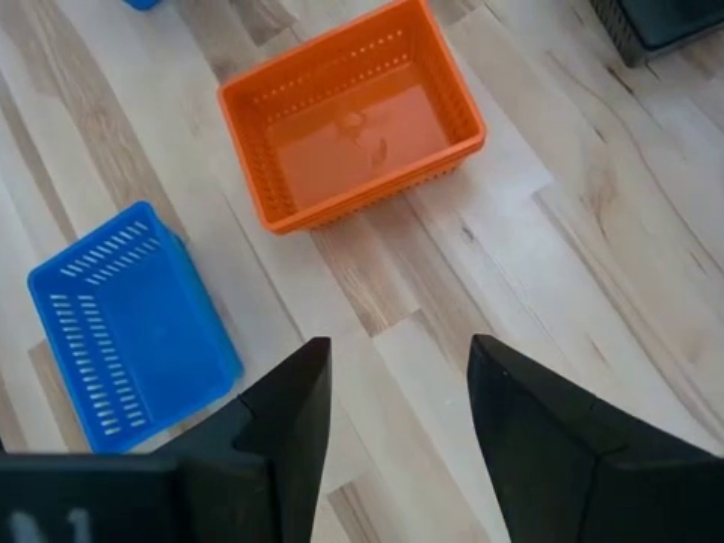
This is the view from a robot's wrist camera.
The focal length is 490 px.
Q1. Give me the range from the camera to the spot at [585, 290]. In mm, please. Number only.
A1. 345

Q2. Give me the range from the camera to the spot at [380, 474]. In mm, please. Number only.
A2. 351

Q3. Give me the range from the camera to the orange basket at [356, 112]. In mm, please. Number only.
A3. 387

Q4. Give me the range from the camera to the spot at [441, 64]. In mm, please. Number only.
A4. 326

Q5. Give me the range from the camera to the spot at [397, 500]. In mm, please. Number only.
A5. 346

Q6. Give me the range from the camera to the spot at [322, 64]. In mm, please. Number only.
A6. 352

